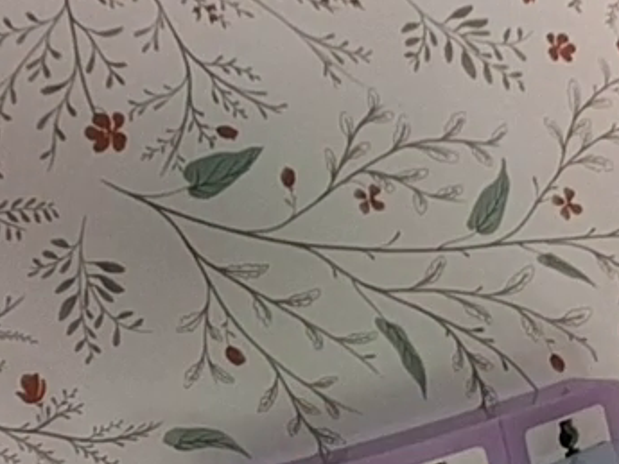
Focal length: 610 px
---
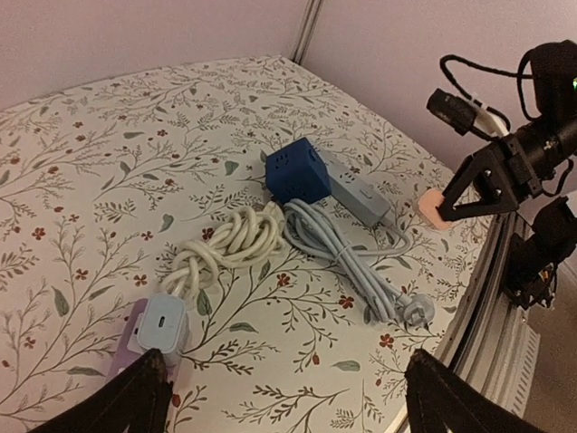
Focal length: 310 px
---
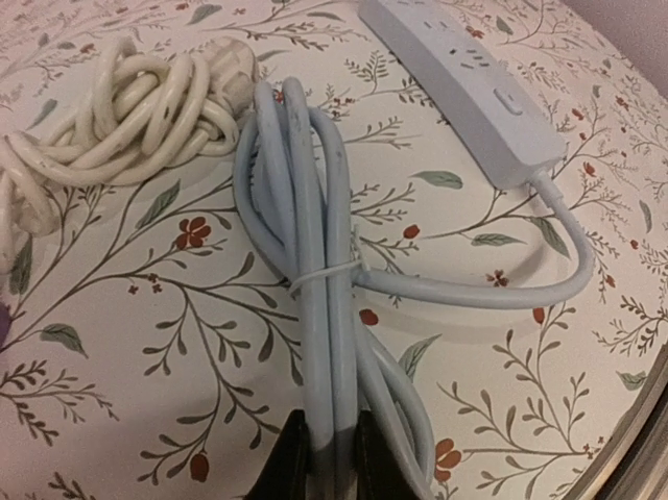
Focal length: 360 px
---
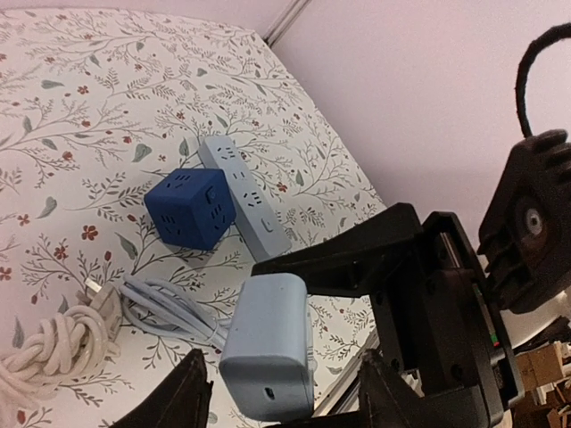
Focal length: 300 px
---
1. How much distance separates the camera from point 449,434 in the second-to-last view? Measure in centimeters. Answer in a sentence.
The depth is 11.7cm.
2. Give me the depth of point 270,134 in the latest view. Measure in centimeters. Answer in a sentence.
It's roughly 50.6cm from the lens.
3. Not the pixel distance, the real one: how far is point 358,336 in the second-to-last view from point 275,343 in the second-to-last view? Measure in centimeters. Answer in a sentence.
I'd say 4.0cm.
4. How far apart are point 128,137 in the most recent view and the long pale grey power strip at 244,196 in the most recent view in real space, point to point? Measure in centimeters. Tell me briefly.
Best guess: 16.0cm.
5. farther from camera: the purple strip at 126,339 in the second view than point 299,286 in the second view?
no
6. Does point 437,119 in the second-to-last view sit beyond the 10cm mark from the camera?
yes
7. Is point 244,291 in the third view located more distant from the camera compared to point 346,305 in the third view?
yes
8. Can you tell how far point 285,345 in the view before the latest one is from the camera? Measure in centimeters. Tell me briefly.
About 12.5cm from the camera.
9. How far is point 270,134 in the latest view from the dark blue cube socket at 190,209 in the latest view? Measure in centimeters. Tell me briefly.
Somewhere around 29.4cm.
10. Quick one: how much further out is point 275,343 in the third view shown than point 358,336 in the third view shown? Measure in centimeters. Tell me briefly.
Around 2.6cm, I think.
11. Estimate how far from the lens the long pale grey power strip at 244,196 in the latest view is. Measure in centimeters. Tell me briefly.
About 35.7cm from the camera.
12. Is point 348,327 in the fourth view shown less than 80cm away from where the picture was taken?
yes
